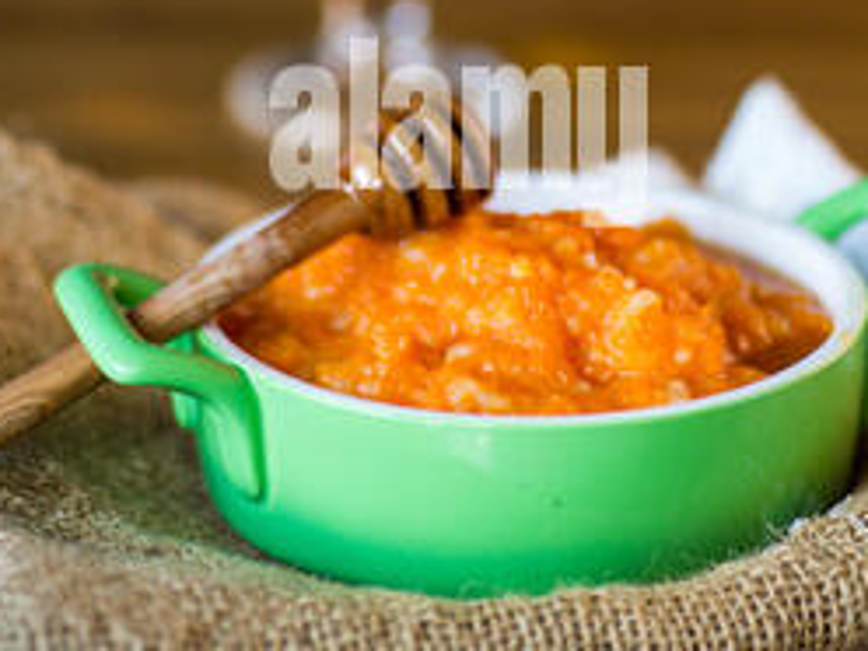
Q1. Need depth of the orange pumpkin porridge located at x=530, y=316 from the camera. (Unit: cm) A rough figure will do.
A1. 67

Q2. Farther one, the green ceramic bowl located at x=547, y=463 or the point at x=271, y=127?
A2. point at x=271, y=127

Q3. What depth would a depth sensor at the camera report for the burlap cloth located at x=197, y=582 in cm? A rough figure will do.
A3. 62

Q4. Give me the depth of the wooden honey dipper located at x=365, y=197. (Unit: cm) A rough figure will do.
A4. 69

